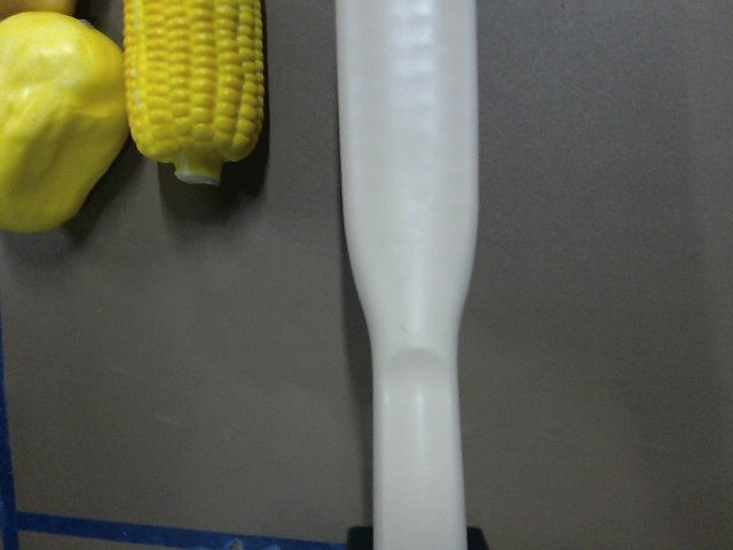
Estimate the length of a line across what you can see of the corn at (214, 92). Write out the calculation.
Physical size ≈ 4.9 cm
Endpoints: (126, 92), (263, 92)
Apparent size = 263 − 126 = 137 px
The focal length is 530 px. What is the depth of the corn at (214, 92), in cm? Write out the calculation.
Distance from the camera = focal length × physical size / apparent size = 530 × 4.9 / 137 = 19.0 cm
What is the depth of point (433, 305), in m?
0.126
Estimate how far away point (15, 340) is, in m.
0.262
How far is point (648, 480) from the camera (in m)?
0.211
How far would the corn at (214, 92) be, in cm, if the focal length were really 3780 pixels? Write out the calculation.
Distance from the camera = focal length × physical size / apparent size = 3780 × 4.9 / 137 = 135.2 cm
